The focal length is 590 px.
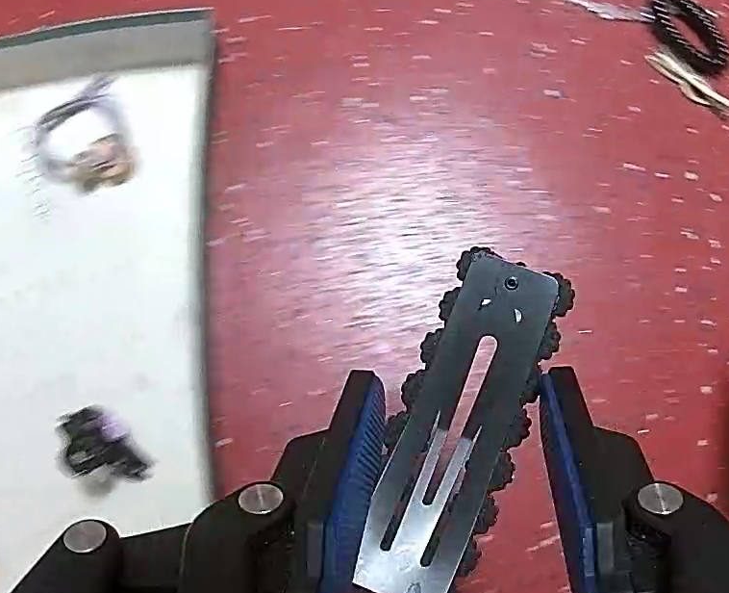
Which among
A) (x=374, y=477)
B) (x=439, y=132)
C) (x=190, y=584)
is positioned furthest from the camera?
(x=439, y=132)

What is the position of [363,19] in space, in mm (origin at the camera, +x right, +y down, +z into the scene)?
(-4, -142, 285)

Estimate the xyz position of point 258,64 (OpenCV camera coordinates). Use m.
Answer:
(-0.056, -0.112, 0.276)

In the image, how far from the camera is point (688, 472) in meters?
0.23

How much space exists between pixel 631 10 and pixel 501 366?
27.9 cm

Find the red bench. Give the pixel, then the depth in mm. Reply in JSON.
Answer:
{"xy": [649, 202], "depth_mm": 263}

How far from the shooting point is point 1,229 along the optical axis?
0.25 meters

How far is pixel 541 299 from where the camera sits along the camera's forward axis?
12.7cm

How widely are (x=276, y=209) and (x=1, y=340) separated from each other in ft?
0.47

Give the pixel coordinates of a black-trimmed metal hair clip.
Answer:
[457,433]

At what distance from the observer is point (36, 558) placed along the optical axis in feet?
0.70

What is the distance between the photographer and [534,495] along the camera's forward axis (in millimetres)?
229

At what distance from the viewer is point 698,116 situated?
0.906ft

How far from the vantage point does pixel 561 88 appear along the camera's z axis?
0.910 feet

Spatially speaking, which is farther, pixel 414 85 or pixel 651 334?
pixel 414 85

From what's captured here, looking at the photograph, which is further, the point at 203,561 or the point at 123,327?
the point at 123,327

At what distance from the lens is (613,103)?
0.28 meters

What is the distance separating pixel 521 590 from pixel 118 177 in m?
0.25

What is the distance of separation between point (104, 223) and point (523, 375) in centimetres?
20.4
